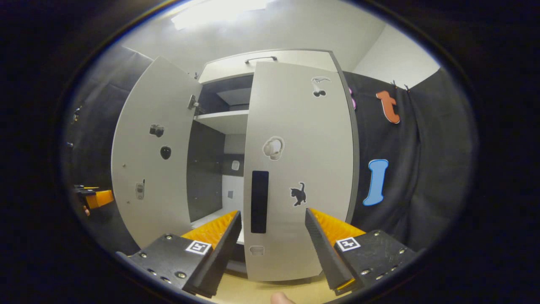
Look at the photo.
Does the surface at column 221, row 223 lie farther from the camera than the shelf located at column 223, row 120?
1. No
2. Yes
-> 1.
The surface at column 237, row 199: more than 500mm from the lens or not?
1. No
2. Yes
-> 2.
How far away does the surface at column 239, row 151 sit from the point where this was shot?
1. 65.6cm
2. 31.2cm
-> 1.
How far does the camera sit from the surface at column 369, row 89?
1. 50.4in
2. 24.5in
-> 2.
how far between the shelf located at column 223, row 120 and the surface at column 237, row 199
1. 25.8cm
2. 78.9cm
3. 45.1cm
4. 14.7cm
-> 3.
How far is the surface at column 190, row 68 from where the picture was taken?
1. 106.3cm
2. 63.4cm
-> 2.
